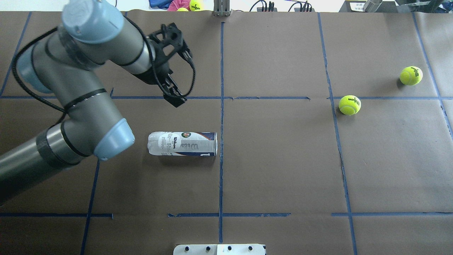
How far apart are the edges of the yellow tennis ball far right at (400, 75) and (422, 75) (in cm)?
6.8
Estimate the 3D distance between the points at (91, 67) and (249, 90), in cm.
57.2
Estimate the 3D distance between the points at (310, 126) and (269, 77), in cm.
23.6
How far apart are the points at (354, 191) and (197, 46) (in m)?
0.763
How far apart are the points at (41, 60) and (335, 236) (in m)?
0.829
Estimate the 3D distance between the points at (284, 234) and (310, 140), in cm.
31.6
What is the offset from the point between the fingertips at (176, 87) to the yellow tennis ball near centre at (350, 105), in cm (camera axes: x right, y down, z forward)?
54.7, 3.4, 15.1
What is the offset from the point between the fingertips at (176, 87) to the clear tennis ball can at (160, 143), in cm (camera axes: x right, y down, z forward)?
-6.8, 15.8, 8.9
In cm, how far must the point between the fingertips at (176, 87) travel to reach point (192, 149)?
21.1
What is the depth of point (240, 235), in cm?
73.7
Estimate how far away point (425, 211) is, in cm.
76.7
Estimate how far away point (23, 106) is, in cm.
87.5
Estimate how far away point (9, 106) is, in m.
0.869
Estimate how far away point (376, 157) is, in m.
0.824
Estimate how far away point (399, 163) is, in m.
0.819
